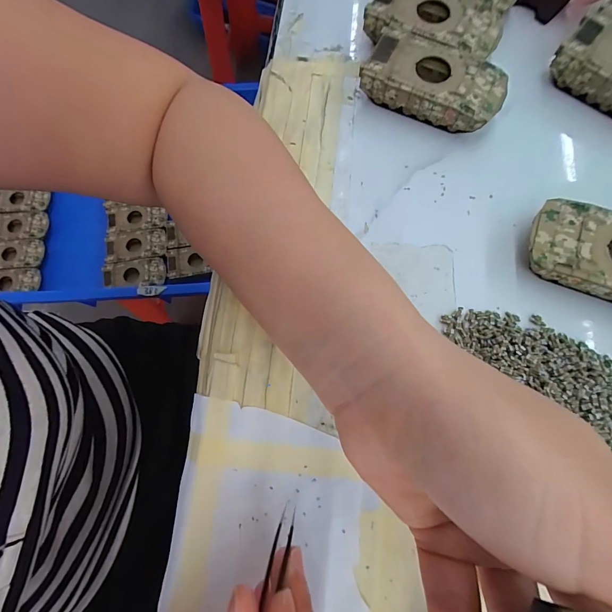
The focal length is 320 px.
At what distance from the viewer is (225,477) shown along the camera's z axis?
0.182 meters

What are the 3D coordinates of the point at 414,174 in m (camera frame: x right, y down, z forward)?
(0.079, -0.095, 0.231)

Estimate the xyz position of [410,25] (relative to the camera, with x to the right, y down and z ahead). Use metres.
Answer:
(0.077, -0.206, 0.233)

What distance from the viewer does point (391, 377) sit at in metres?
0.094

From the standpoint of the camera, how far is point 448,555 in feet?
0.366

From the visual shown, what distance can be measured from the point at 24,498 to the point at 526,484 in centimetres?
21.8

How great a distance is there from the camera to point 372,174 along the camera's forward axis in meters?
0.230

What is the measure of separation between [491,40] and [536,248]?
164 millimetres

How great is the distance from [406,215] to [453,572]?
193 millimetres

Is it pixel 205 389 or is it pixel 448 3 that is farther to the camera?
pixel 448 3

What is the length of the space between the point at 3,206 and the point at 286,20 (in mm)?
576

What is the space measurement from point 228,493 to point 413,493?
11.6 cm

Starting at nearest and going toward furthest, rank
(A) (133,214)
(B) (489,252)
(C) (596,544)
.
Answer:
(C) (596,544), (B) (489,252), (A) (133,214)

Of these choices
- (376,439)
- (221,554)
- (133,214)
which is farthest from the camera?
(133,214)

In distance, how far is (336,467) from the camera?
181 mm

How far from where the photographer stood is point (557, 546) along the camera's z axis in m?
0.068

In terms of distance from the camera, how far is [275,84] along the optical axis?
0.255 meters

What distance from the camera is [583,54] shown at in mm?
220

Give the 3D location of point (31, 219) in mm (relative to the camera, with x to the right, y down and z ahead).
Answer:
(-470, -148, 544)

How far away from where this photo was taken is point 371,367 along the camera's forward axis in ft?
0.324

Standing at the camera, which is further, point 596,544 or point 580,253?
point 580,253

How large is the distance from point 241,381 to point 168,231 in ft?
1.382

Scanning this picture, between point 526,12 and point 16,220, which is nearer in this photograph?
point 526,12
